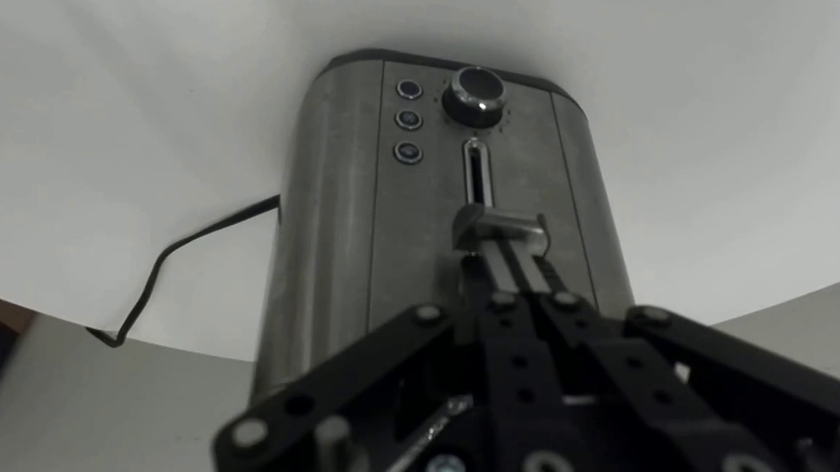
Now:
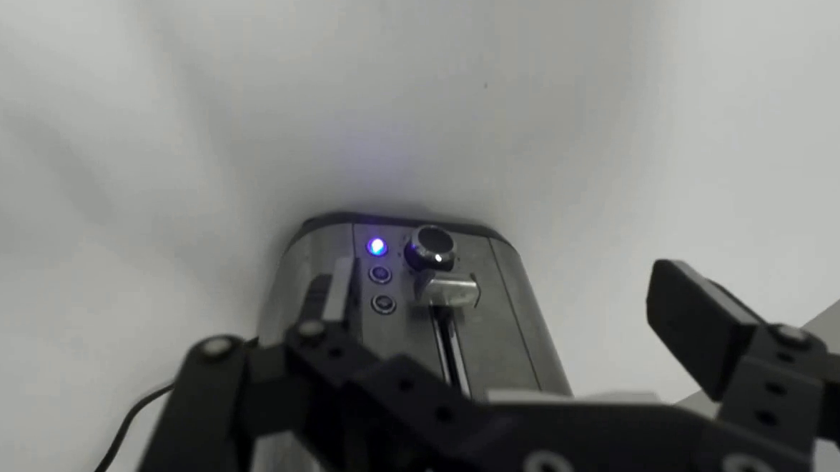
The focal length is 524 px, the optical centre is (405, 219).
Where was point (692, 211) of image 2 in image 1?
[820, 81]
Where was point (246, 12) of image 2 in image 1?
out of view
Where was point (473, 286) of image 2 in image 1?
[523, 144]
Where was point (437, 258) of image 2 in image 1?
[481, 105]
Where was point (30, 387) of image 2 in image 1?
[59, 223]
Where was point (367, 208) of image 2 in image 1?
[405, 46]
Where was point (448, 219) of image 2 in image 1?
[500, 65]
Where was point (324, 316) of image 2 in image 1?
on the gripper
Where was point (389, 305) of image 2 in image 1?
[414, 154]
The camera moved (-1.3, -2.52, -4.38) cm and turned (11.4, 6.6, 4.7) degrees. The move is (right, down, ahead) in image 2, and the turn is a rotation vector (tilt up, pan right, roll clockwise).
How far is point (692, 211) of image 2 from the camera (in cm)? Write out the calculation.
Match in image 1: (820, 81)
Lens distortion: small
Corrected for the turn = (820, 81) rotated by (-11.4, -6.6, -4.7) degrees = (711, 167)
Shift in y = 167 - 211 = -44 px
Pixels from centre = 167 - 219 = -52 px
Depth = (focal length * move down - pixels from centre * move ahead) / shift = (524 * (-2.52) - (-52) * (-4.38)) / (-44) = (-1320.48 - 227.76) / (-44) = -1548.24 / (-44) = 35.2 cm
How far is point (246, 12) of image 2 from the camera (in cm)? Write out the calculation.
Match in image 1: out of view, so can't triangulate
Depth: about 24.0 cm
